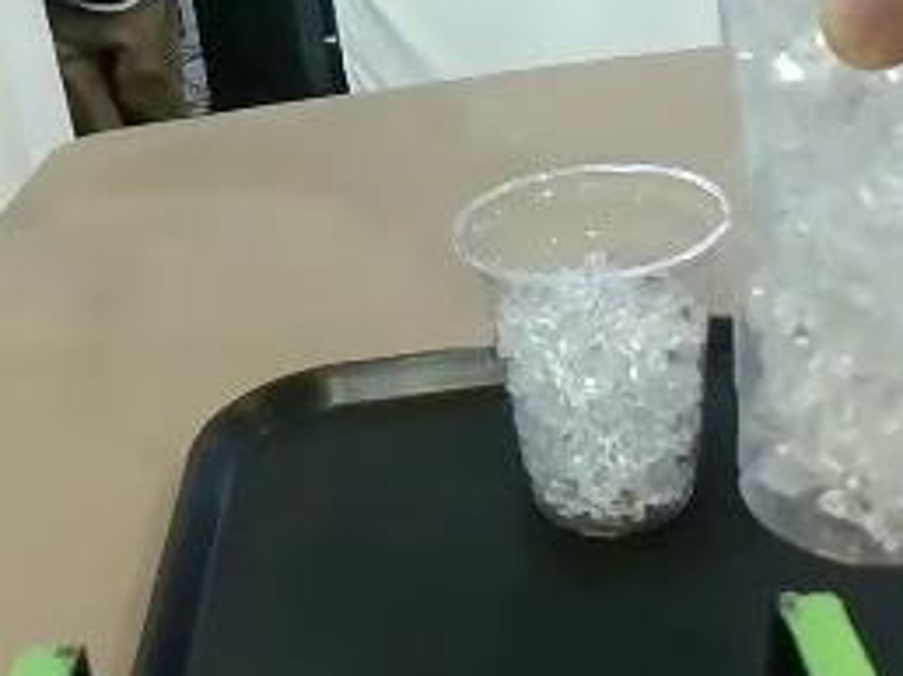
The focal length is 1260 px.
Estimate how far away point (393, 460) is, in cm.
48.6
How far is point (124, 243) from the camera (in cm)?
73.7
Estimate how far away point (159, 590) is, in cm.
40.8
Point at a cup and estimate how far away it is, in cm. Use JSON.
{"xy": [631, 306], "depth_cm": 37.6}
